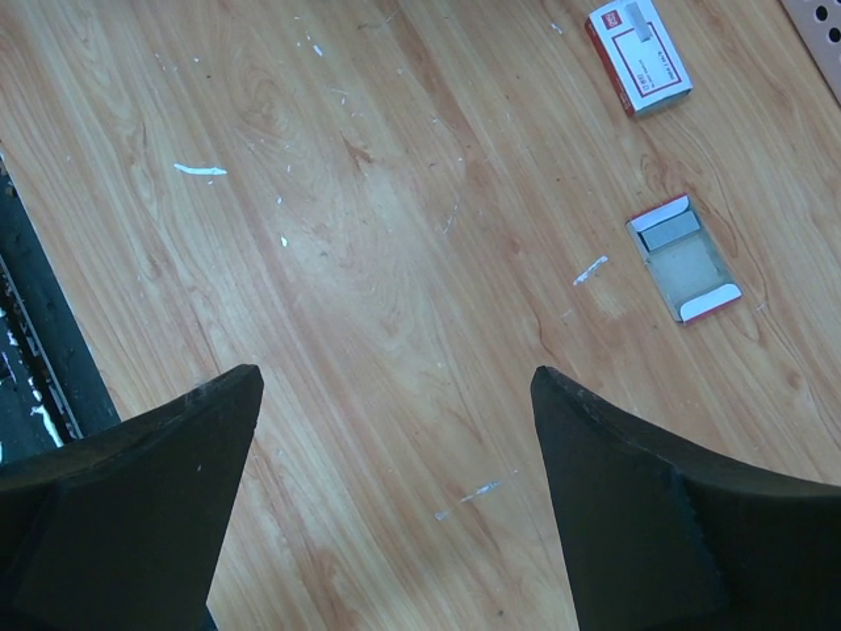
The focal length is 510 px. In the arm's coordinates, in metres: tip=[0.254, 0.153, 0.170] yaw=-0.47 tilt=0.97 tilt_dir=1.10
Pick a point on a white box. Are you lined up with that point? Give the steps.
White box: at (626, 29)
Spot straight below the gripper: (404, 372)
Gap right in the picture ≈ 0.134 m
Gap up in the picture ≈ 0.207 m
Picture right, in the arm's axes = (cos(yaw), sin(yaw)) = (cos(-0.47), sin(-0.47)) = (0.892, -0.453)
Picture up, in the arm's axes = (-sin(yaw), cos(yaw)) = (0.453, 0.892)
Move = gap right × picture right + gap up × picture up = 0.134 × (0.892, -0.453) + 0.207 × (0.453, 0.892) = (0.213, 0.124) m
Target = tip + move = (0.254, 0.153) + (0.213, 0.124) = (0.467, 0.277) m
Distance to move = √(0.213² + 0.124²) = 0.246 m
Lined up (within 0.02 m)? 0.246 ≥ 0.02, so no
